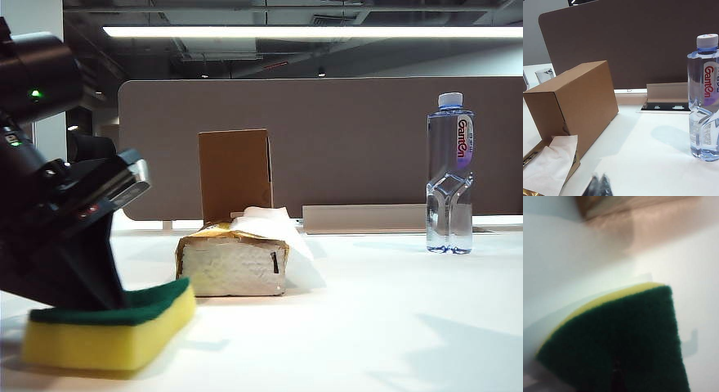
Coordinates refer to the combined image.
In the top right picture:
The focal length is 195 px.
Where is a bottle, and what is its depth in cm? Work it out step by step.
Position in the image: (707, 99)
Edge pixels: (707, 33), (707, 161)
Size in pixels = 161 - 33 = 128 px
Physical size ~ 23.5 cm
Depth = focal length * physical size / size in pixels = 195 * 23.5 / 128 = 35.8 cm
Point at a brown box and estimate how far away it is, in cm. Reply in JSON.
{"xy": [574, 99], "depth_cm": 42.9}
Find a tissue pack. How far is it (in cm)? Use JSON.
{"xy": [539, 172], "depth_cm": 35.4}
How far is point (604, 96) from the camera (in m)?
0.551
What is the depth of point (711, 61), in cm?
29.9
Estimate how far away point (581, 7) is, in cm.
66.5
